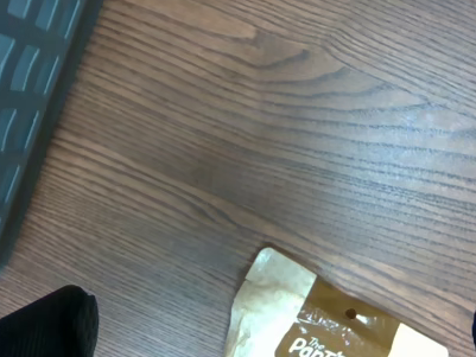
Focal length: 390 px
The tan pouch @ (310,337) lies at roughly 27.0 cm from the camera.
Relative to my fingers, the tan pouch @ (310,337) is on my right.
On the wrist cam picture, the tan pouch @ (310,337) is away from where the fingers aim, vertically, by 15.0 cm down.
